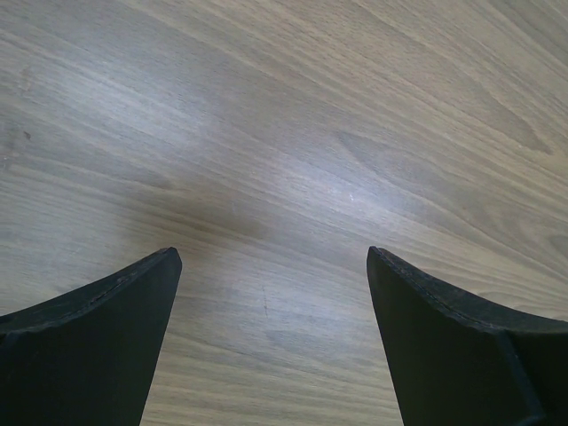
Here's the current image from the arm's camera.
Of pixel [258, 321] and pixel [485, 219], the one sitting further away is pixel [485, 219].
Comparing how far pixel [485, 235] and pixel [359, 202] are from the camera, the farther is pixel [485, 235].
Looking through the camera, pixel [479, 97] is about two hundred fifty millimetres away.
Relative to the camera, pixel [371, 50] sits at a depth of two hundred twenty millimetres.
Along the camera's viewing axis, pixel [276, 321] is two hundred twenty-four millimetres out.
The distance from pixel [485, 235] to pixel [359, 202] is one hundred fifteen millimetres.
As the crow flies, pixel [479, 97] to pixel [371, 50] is ninety-four millimetres.
